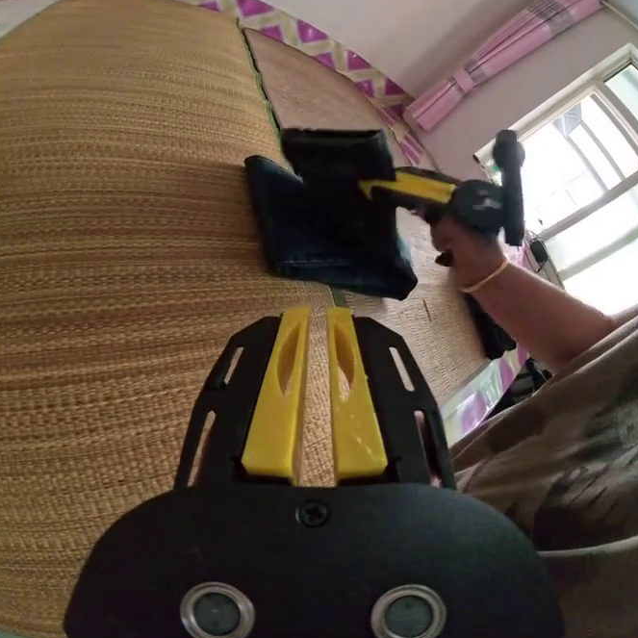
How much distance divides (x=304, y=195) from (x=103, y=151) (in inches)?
16.66

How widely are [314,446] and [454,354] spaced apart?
2.051 feet

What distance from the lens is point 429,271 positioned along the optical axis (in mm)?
924

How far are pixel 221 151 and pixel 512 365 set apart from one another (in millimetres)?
1565

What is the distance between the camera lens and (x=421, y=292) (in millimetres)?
822

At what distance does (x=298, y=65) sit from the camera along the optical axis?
115.7cm

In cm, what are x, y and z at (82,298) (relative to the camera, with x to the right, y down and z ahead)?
(-31.0, -2.3, 27.5)

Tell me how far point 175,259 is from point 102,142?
0.307 meters

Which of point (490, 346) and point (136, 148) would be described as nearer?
point (136, 148)

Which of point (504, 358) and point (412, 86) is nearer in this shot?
point (504, 358)

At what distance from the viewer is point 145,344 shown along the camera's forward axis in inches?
12.28

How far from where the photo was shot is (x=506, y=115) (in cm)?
148.7

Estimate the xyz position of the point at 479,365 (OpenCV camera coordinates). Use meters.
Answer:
(0.613, 0.182, 0.929)

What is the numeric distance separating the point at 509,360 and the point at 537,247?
1.042m

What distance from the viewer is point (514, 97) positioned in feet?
4.500

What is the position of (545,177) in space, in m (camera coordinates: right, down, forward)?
(1.788, -1.095, 1.509)

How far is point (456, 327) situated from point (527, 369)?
114.9 centimetres

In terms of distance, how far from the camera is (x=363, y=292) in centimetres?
62.0

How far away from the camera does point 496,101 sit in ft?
4.902

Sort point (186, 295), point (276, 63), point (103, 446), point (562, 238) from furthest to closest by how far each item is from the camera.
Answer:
point (562, 238) > point (276, 63) > point (186, 295) > point (103, 446)

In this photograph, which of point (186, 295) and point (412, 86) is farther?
point (412, 86)

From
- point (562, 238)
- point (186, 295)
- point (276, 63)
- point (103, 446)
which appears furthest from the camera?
point (562, 238)

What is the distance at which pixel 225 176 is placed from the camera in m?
0.497
